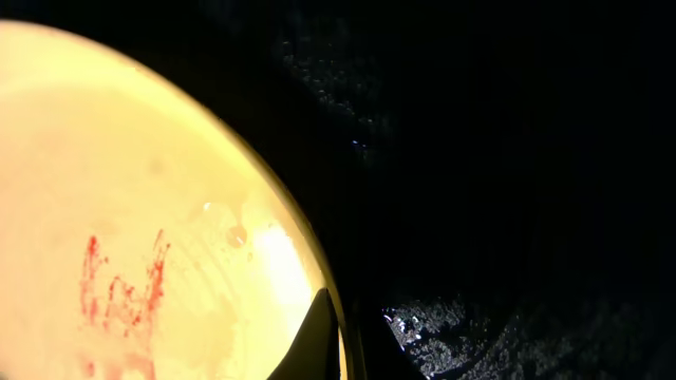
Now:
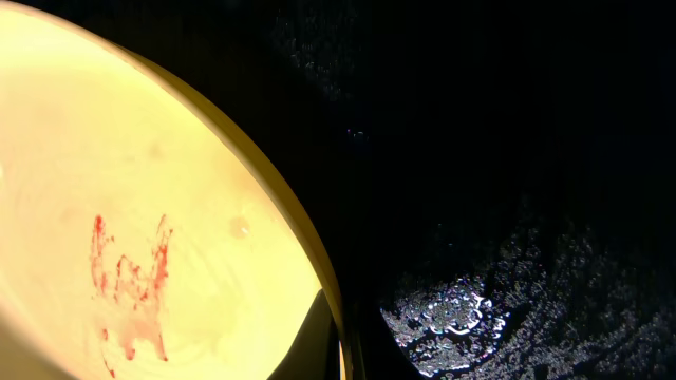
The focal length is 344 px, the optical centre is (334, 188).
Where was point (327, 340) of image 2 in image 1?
on the gripper
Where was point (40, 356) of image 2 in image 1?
out of view
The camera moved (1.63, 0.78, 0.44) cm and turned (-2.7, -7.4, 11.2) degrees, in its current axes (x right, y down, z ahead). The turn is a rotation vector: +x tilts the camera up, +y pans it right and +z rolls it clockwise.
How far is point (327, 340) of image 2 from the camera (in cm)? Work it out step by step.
Same point in image 1: it moves with the camera, so can't triangulate
Estimated depth ≈ 6.7 cm
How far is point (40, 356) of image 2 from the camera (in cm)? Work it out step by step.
Same point in image 1: out of view, so can't triangulate
Estimated depth ≈ 14.8 cm
